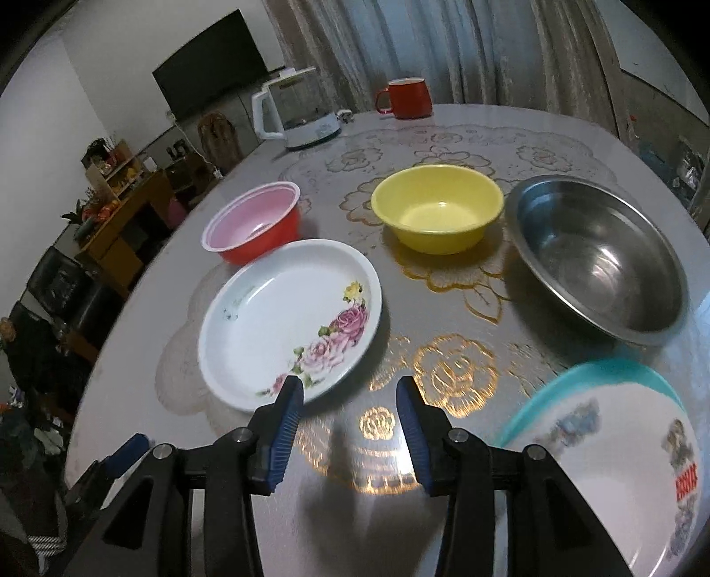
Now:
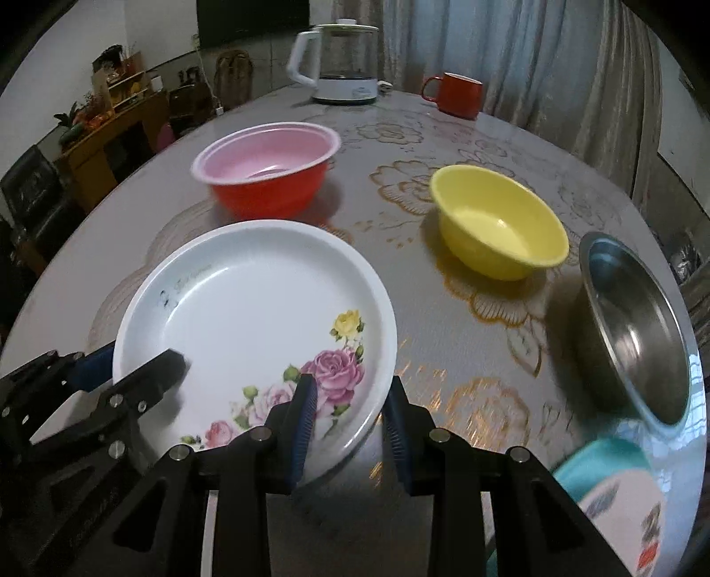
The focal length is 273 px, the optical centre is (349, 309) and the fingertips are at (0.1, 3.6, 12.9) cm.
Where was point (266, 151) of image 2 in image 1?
[251, 214]
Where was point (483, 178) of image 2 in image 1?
[419, 176]
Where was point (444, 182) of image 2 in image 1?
[383, 196]
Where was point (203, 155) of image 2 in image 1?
[207, 232]
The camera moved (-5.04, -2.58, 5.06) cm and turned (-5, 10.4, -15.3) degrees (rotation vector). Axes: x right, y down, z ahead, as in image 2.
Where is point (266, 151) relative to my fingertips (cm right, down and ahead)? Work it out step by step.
In image 1: (251, 214)
Lens distortion: too large to triangulate
Estimated depth ≈ 21.9 cm
Right of the camera ≈ -7.9 cm
Down from the camera ≈ -15.0 cm
Offset = (right, down, depth) − fingertips = (-7.9, -15.0, 21.9) − (0.1, 3.6, 12.9) = (-8.0, -18.6, 9.0) cm
Would closing now pinch that exact spot? no
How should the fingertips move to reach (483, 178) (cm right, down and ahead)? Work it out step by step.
In image 1: (419, 176)
Lens distortion: too large to triangulate
Estimated depth ≈ 19.7 cm
Right of the camera ≈ 11.7 cm
Down from the camera ≈ -11.4 cm
Offset = (right, down, depth) − fingertips = (11.7, -11.4, 19.7) − (0.1, 3.6, 12.9) = (11.6, -15.0, 6.8) cm
Would closing now pinch that exact spot? no
